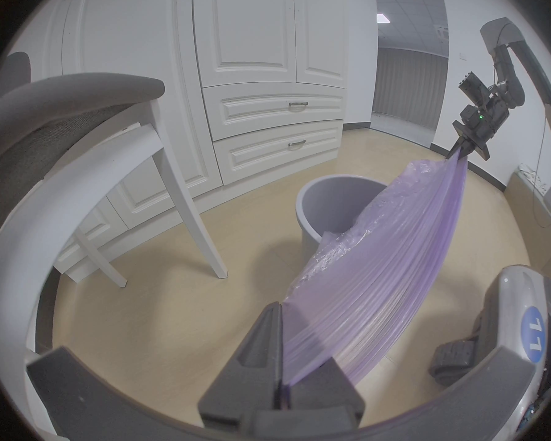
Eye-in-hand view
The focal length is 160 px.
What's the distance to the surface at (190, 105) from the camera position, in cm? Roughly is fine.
About 40 cm.
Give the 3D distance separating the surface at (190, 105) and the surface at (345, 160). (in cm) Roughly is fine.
About 93 cm.
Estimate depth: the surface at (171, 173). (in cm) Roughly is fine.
About 21 cm.
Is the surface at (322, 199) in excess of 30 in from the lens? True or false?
False.
